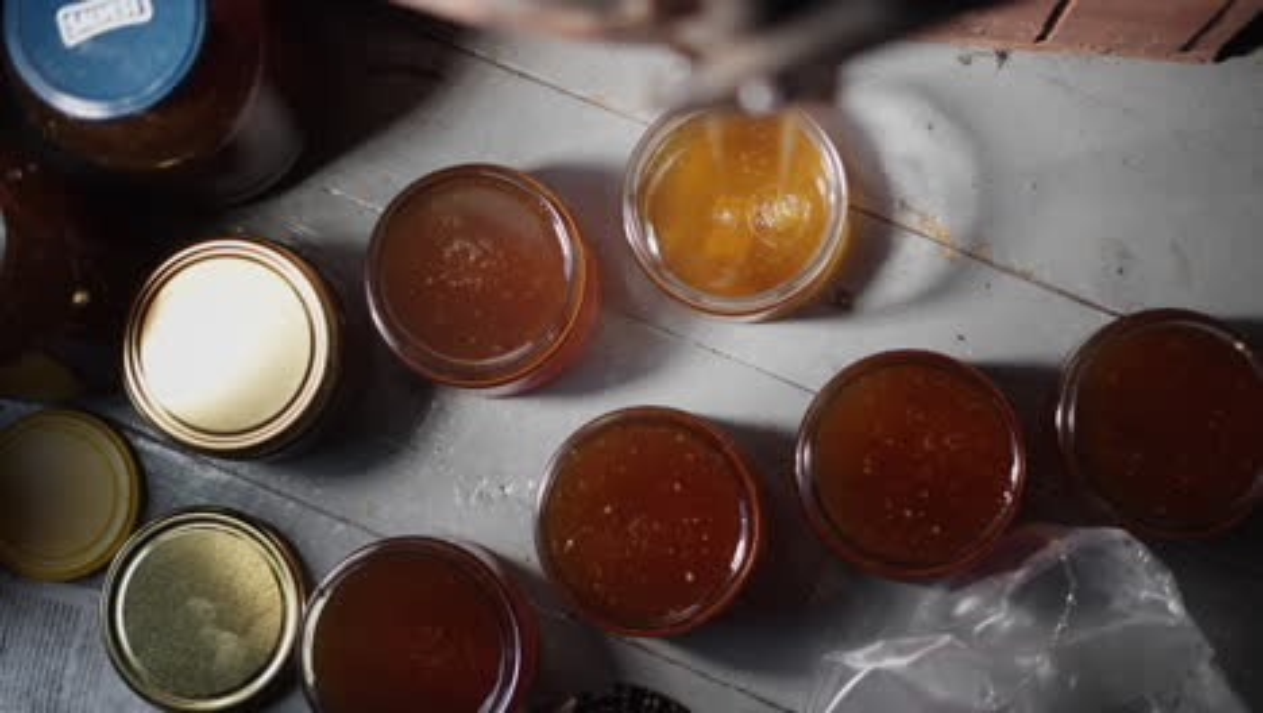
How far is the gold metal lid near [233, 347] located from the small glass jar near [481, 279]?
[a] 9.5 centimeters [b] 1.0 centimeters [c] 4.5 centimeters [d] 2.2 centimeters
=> a
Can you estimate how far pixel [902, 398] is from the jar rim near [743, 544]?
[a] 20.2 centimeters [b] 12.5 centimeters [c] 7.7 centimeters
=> c
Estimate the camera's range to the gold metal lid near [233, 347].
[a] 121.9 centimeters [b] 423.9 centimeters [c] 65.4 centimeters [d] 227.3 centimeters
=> c
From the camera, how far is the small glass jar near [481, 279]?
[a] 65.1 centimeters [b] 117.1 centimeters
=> a
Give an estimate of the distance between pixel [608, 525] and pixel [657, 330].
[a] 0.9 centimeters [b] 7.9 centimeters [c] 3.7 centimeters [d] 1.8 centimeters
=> b
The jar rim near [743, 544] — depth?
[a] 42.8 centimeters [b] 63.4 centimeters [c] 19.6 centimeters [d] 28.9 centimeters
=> b
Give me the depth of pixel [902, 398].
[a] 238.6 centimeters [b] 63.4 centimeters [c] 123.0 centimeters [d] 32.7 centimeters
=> b
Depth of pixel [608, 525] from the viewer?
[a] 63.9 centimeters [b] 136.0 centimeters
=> a
